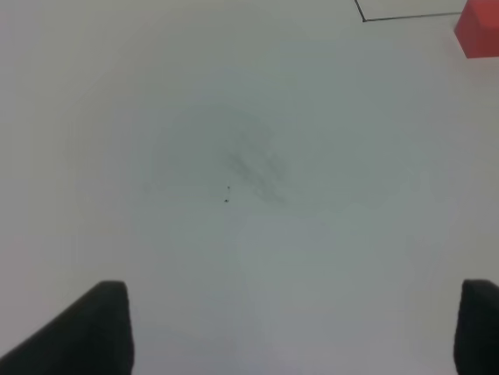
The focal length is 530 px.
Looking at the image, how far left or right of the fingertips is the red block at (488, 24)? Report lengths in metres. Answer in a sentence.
The lateral offset of the red block at (488, 24) from the gripper fingertips is 0.181 metres right.
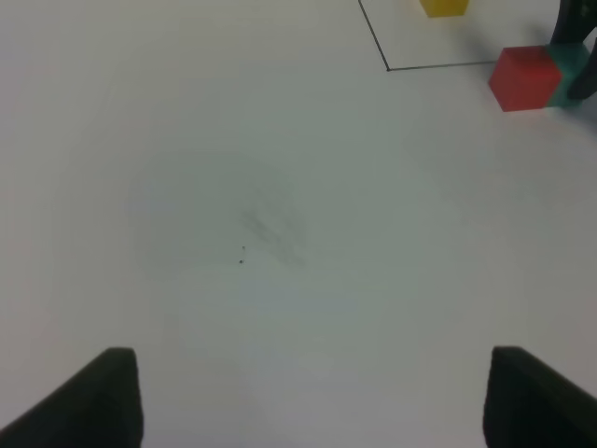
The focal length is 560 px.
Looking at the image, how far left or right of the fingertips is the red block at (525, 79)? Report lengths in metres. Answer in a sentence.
The lateral offset of the red block at (525, 79) from the gripper fingertips is 0.184 metres right.
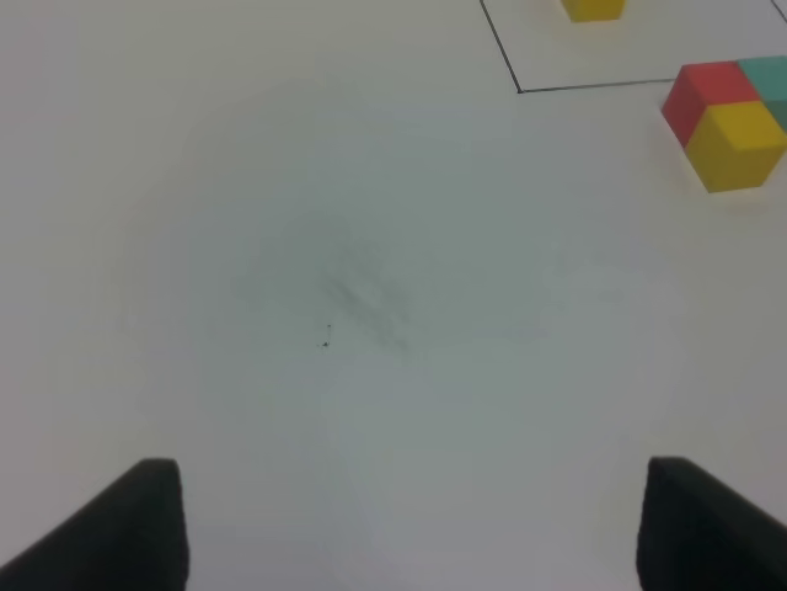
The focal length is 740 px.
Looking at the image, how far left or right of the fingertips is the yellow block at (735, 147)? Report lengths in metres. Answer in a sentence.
The lateral offset of the yellow block at (735, 147) from the gripper fingertips is 0.200 metres right.
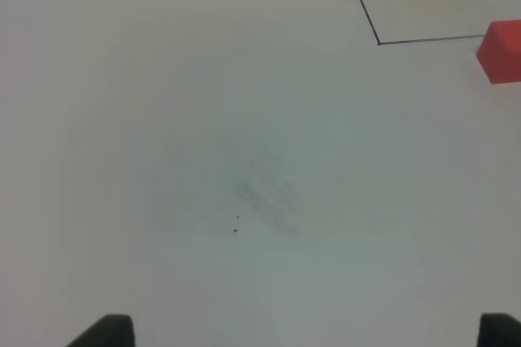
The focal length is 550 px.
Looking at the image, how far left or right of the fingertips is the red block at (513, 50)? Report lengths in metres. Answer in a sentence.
The lateral offset of the red block at (513, 50) from the gripper fingertips is 0.184 metres right.
